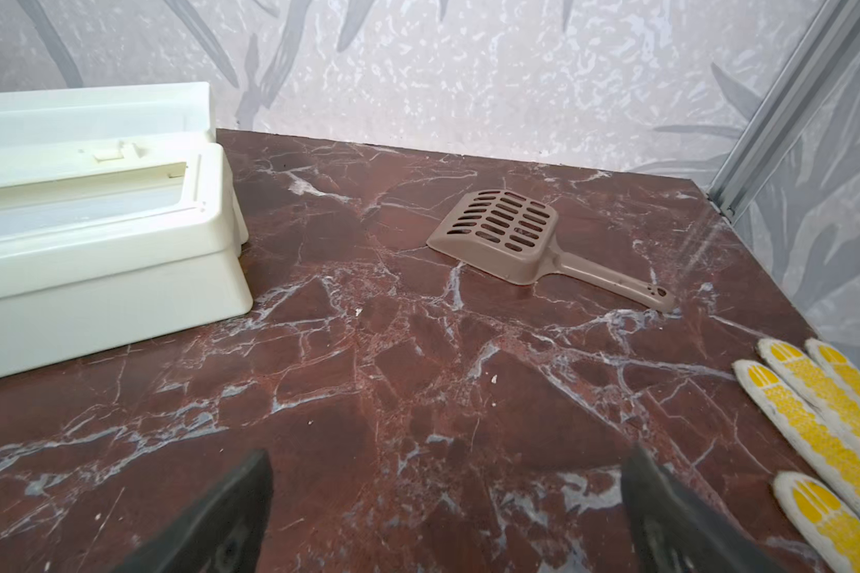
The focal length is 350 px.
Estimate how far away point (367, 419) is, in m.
0.197
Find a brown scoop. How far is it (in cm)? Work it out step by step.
Pixel: (495, 232)
Edges: (451, 211), (674, 305)
Size in pixels = sqrt((674 - 451)^2 + (305 - 211)^2) = 242 px
Actual size: about 19.4 cm
Depth = focal length * actual size / size in pixels = 350 * 19.4 / 242 = 28.1 cm
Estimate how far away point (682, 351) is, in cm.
24.5
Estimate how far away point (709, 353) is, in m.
0.245
